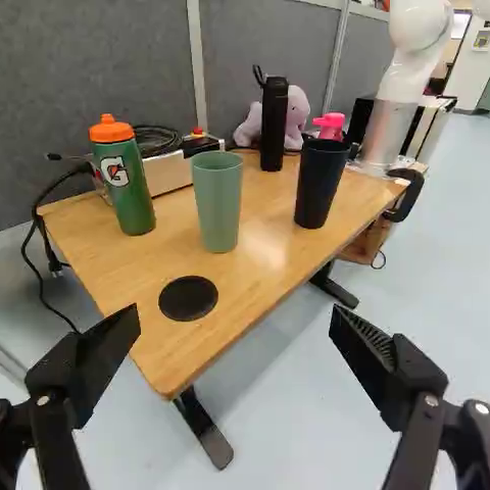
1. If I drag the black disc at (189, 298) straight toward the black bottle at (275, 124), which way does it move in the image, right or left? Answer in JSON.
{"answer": "right"}
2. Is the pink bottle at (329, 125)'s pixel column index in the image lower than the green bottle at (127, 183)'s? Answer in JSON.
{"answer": "no"}
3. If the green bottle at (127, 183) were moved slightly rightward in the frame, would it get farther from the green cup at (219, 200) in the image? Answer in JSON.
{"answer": "no"}
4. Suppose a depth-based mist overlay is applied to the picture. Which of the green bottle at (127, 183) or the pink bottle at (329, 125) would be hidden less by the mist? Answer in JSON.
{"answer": "the green bottle"}
